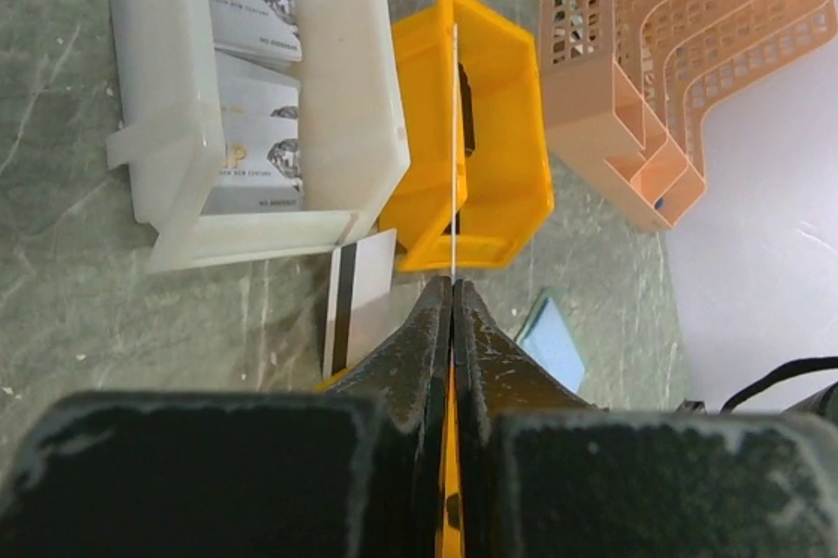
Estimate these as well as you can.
Report the distance the loose striped card at (x=357, y=303) lies ahead of the fingertips along the gripper's heading. Reply in plain English. Around 10.1 cm forward.
Relative to where the hand is now, is the white bin at (x=363, y=49) left or right? Reply in plain English. I'm going with left.
Gripper needs to go left or right to reach the loose striped card at (x=357, y=303)? Reply in plain English. Easy: left.
Tell me how far into the scene the white bin at (x=363, y=49) sits, measured from the camera. Reply in plain English. Somewhere near 31.4 cm.
